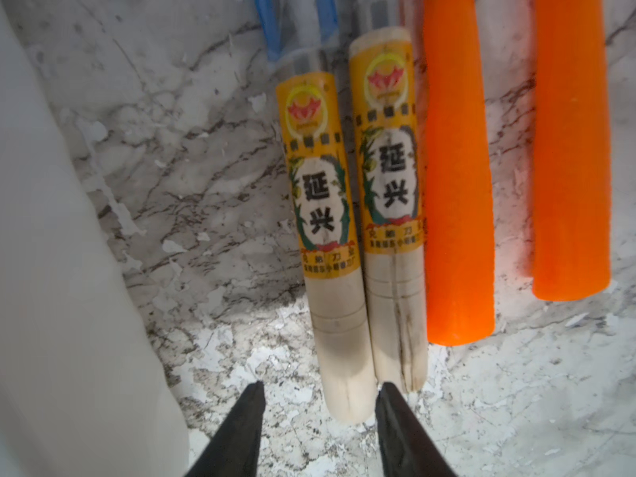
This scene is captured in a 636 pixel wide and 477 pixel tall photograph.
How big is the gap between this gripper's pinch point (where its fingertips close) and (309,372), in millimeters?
45

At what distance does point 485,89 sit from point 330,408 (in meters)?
0.143

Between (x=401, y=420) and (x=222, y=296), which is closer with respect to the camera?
(x=401, y=420)

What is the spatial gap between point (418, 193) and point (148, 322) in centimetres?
13.0

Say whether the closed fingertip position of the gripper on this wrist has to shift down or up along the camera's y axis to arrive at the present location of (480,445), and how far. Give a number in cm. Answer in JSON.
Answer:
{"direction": "down", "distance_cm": 6.6}

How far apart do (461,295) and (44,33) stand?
0.181 m

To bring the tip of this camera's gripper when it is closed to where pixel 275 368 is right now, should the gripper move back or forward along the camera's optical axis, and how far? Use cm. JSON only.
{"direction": "forward", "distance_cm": 4.0}

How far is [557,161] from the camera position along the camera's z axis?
0.106 m

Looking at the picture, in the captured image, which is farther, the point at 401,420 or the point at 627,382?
the point at 627,382

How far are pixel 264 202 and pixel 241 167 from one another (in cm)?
1.6

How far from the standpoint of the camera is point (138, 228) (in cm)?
11.1

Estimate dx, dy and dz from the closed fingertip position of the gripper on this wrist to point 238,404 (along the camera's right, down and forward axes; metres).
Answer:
(-0.022, -0.005, -0.016)

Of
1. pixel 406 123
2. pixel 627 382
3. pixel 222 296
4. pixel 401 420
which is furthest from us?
pixel 627 382

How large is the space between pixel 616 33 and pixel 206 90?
0.542ft

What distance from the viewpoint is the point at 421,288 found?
4.34 inches

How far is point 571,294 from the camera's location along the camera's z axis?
4.63 inches

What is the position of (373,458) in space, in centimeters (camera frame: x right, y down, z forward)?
(1.3, 4.9, 6.3)

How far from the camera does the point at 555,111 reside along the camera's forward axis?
0.338 feet

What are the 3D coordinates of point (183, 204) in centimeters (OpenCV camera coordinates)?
(-5.6, -1.3, 11.1)

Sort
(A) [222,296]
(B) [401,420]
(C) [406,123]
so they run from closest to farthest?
1. (B) [401,420]
2. (C) [406,123]
3. (A) [222,296]

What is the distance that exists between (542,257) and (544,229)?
12mm

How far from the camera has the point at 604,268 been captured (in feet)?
0.380

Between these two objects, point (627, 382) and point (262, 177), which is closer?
point (262, 177)

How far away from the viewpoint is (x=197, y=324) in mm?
124

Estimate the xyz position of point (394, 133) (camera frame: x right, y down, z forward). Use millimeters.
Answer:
(26, -34, 94)

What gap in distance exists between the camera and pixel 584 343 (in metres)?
0.149

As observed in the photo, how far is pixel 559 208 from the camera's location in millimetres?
110
